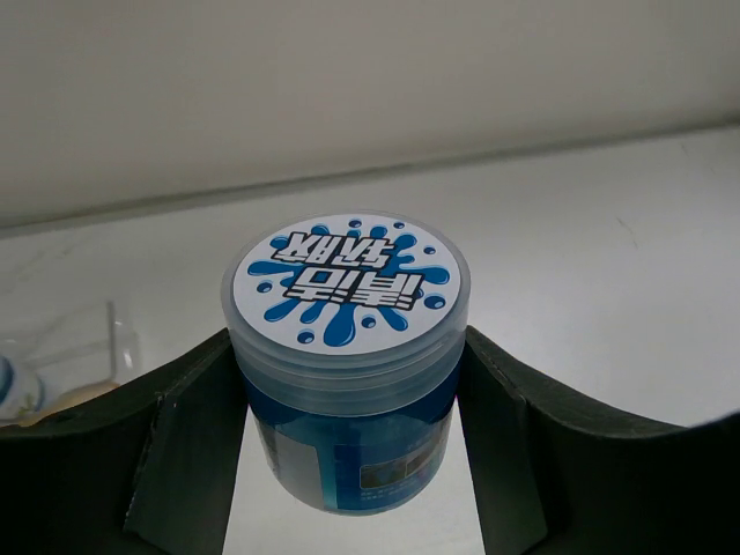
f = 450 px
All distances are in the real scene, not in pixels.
line length point (629, 22) to point (175, 385): 54.3 cm
line length point (169, 155) to point (634, 131): 58.9 cm
line length point (244, 145) to point (199, 424): 44.1 cm
depth reading for point (244, 145): 48.8 cm
